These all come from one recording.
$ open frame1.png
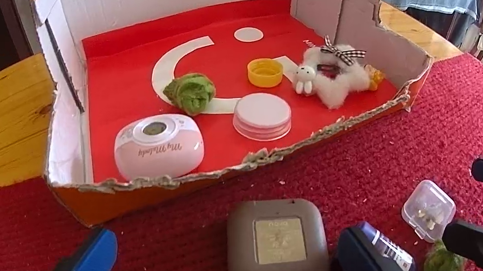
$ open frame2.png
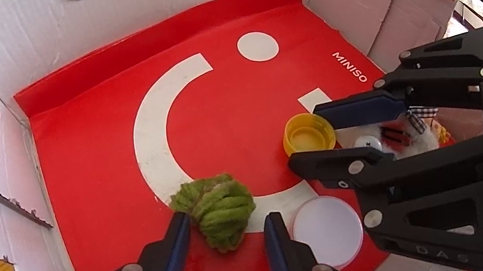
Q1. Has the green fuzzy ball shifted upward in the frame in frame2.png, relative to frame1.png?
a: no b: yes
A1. a

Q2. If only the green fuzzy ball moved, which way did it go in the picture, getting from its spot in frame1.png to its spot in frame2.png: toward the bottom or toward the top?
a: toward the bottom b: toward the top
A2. a

